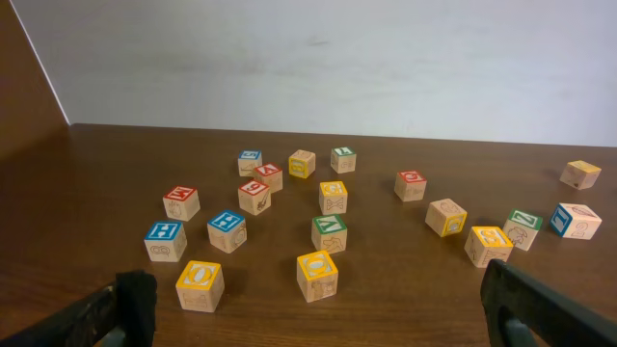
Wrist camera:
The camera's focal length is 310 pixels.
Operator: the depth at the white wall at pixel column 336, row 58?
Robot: The distance between the lens and the white wall at pixel column 336, row 58 is 559 millimetres.
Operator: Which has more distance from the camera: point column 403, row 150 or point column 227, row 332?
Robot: Comparing point column 403, row 150 and point column 227, row 332, the more distant object is point column 403, row 150.
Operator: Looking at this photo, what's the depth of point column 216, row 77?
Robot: Point column 216, row 77 is at a depth of 598 millimetres.
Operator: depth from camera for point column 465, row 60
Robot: In this image, the depth of point column 465, row 60 is roughly 540 millimetres.
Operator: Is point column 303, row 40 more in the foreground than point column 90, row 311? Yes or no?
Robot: No.
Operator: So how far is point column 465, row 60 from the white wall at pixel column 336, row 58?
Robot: Measured point to point, point column 465, row 60 and the white wall at pixel column 336, row 58 are 222 millimetres apart.
